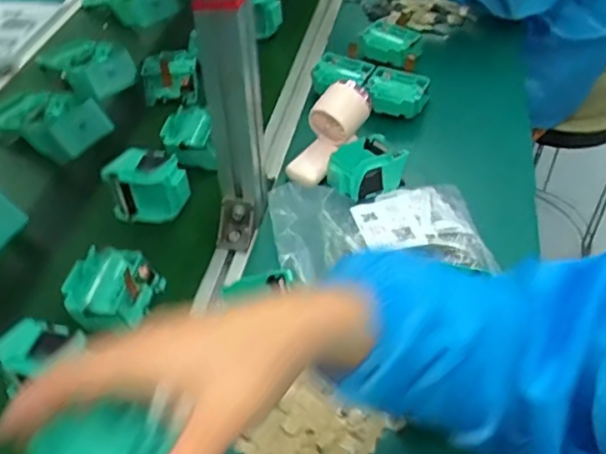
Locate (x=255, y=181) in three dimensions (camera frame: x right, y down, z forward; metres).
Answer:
(-0.050, -0.048, 0.644)

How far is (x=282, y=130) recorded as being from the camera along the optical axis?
2.518 feet

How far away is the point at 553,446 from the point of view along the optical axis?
38.3cm

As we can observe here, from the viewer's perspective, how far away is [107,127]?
75.7cm

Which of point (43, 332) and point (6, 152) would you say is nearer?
point (43, 332)

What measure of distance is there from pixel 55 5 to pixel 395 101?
652 millimetres

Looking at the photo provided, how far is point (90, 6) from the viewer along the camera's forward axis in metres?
1.026

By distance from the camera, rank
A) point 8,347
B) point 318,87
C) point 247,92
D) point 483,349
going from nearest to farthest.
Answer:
point 483,349 < point 8,347 < point 247,92 < point 318,87

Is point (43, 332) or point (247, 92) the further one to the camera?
point (247, 92)

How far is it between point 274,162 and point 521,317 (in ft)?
1.347

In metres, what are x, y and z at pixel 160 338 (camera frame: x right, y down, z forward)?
(-0.072, 0.056, 0.309)

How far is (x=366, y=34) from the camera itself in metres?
0.842

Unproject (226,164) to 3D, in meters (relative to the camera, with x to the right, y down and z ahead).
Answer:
(-0.078, -0.063, 0.622)

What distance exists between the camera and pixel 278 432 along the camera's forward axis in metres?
0.506

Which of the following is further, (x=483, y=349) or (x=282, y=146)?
(x=282, y=146)

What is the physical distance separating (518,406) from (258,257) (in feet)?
1.004

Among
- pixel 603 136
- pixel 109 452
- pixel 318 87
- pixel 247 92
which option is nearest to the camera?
pixel 109 452

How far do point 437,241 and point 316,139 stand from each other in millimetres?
190

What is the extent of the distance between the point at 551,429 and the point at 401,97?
473mm

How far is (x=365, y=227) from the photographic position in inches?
24.44

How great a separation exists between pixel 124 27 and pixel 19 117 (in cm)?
26.0

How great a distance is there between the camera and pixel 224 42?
0.516 m

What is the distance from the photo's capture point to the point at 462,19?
91.0 cm
